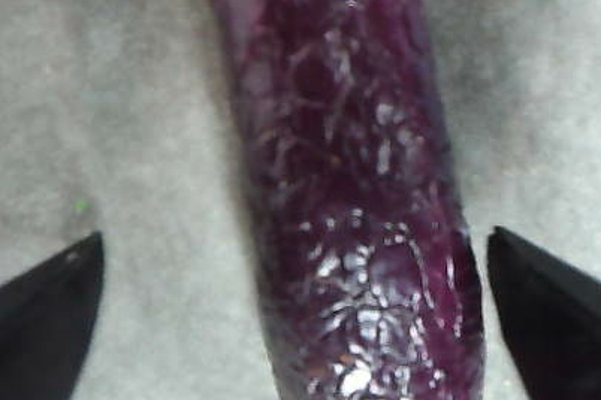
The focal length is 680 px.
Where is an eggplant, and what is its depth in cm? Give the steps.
Location: (338, 161)
Endpoints: (236, 127), (436, 88)
Span in pixels = √((436 − 236)² + (127 − 88)²) = 204 px
True span ≈ 3.4 cm
Depth = focal length × true span ÷ span in pixels = 680 × 3.4 ÷ 204 = 11.3 cm
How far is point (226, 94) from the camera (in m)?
0.143
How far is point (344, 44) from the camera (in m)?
0.105
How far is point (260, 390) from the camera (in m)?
0.156
